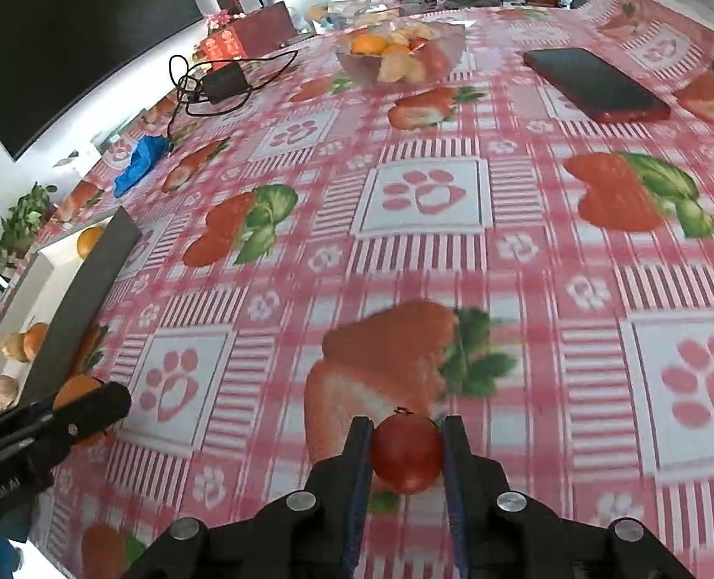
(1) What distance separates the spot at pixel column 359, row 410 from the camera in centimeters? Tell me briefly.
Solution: 14cm.
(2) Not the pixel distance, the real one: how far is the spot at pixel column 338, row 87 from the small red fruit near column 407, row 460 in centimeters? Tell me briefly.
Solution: roughly 40cm
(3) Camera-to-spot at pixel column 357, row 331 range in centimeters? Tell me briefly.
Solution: 17cm, roughly.
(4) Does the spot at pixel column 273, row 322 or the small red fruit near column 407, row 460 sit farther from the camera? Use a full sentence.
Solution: The spot at pixel column 273, row 322 is the farther one.
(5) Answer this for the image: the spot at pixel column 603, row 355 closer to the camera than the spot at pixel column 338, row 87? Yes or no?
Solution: yes
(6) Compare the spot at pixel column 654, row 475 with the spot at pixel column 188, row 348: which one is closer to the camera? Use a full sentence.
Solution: The spot at pixel column 654, row 475 is the nearer one.
